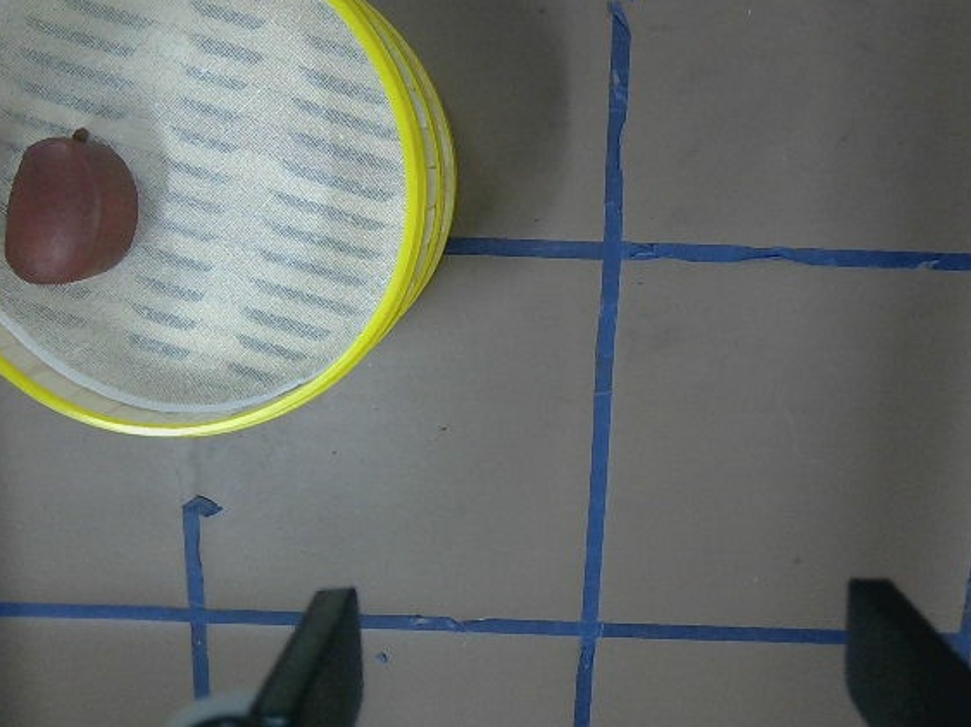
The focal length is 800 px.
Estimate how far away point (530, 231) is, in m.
0.448
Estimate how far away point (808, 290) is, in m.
0.454
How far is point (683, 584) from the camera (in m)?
0.494
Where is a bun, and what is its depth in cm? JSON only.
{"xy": [68, 211], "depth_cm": 32.4}
